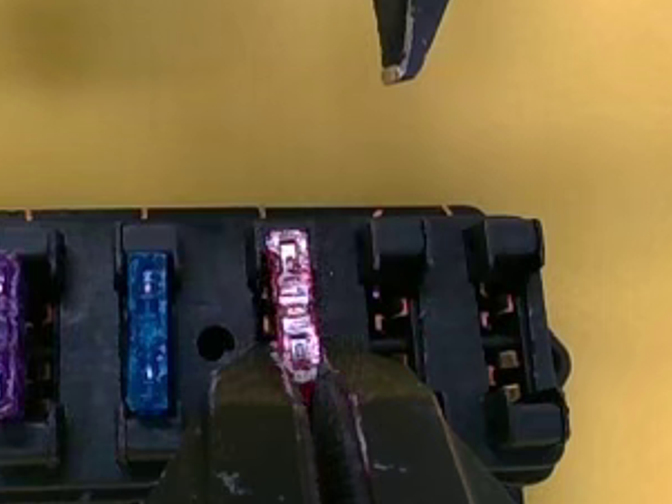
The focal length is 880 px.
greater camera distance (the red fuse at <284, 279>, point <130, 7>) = point <130, 7>
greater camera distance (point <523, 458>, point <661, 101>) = point <661, 101>
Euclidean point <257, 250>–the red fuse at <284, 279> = 0.8cm
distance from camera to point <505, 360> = 12.5cm
